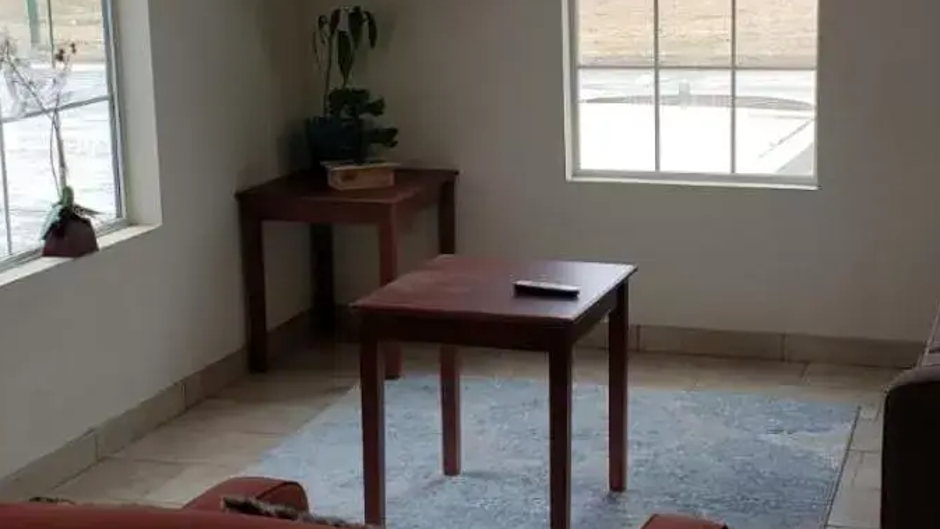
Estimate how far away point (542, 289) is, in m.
3.73
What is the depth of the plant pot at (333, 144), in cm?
521.9
